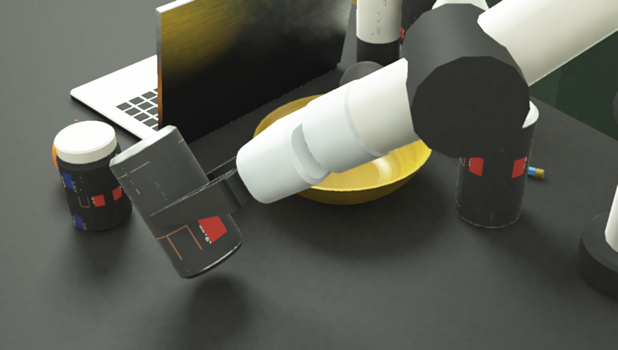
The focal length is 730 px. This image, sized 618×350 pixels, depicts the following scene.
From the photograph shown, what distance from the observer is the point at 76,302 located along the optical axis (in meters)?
0.66

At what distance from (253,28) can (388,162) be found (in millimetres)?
214

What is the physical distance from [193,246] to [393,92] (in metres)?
0.24

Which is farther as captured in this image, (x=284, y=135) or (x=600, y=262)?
(x=600, y=262)

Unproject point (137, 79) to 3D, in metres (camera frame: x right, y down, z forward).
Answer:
(-0.228, -0.126, 0.972)

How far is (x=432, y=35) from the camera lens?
0.45 metres

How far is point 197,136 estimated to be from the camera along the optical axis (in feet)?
2.84

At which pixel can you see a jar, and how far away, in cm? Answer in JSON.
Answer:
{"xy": [91, 176], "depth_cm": 69.1}

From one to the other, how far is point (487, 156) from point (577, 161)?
19.4 cm

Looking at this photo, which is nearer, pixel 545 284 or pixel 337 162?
pixel 337 162

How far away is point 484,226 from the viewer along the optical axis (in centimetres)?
72.1

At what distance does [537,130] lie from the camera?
86.9cm

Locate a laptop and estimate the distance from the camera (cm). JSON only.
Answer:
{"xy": [219, 64], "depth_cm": 81.9}

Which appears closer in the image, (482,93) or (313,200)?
(482,93)

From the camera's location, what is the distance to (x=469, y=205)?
71.7 centimetres

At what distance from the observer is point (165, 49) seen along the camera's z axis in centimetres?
74.1

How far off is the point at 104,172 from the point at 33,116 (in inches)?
11.22

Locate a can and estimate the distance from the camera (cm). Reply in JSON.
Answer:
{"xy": [165, 184], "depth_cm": 60.6}

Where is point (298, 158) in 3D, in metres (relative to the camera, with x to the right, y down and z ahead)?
(-0.007, -0.011, 0.503)

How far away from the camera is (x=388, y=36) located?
97.5 cm
